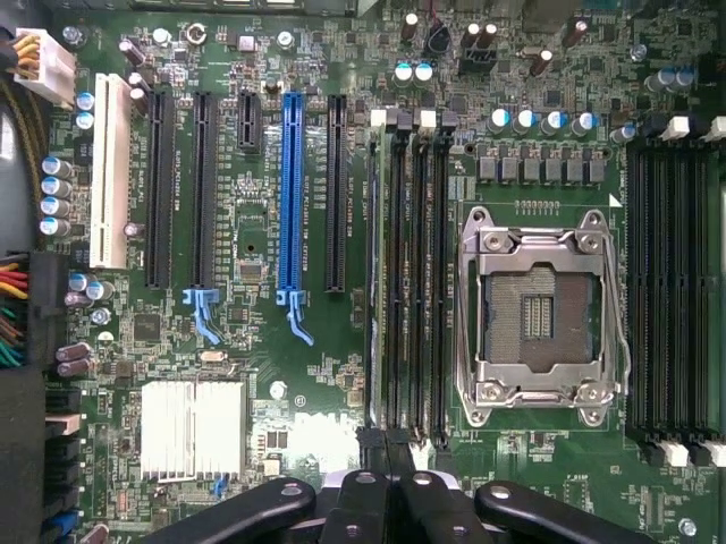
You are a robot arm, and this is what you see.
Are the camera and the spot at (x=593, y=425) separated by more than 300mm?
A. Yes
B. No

B

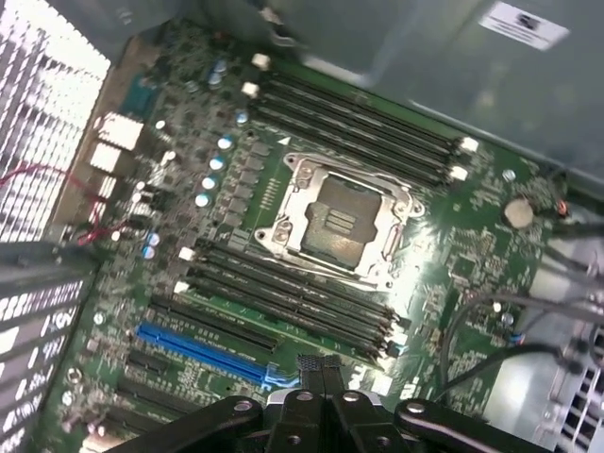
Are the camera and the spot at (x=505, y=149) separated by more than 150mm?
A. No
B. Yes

B

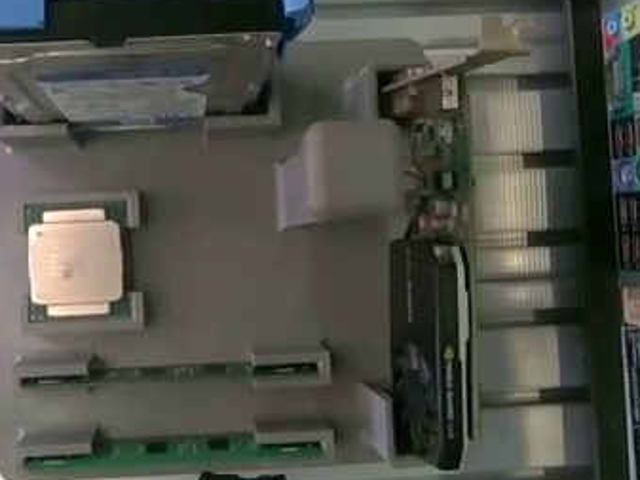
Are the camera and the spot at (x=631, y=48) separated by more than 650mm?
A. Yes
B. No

B

